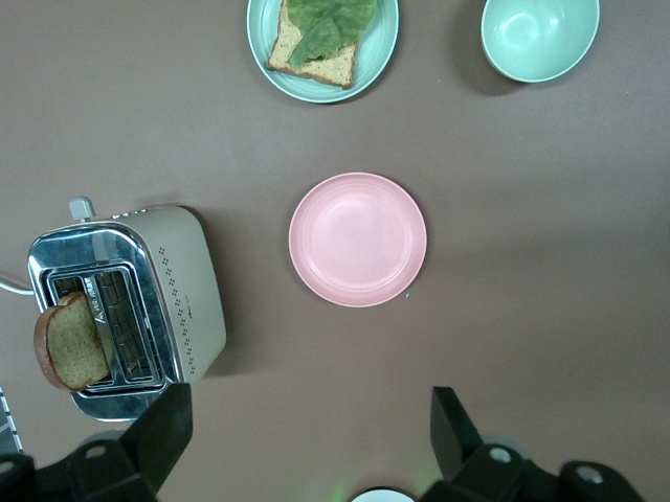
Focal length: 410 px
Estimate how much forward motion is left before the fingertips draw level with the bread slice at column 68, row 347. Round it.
29 centimeters
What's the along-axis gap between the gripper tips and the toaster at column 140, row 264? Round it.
29 centimeters
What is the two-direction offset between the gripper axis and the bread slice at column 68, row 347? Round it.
30 centimeters left; 7 centimeters down
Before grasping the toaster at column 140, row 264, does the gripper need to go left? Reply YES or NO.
YES
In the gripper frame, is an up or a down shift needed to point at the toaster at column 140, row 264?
up
